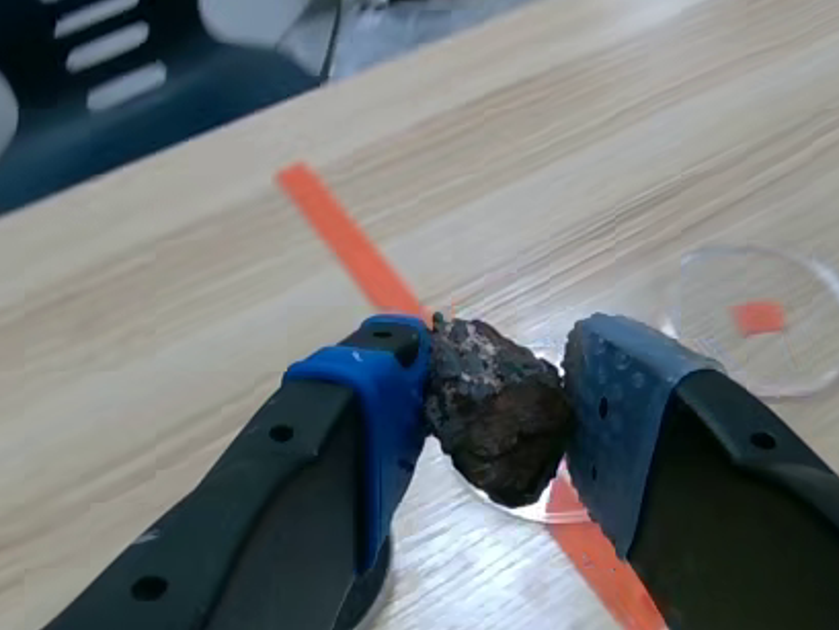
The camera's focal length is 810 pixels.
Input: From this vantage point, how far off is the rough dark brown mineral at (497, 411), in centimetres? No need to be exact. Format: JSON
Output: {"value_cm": 13}
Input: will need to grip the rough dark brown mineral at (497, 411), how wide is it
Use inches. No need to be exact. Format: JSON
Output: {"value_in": 1}
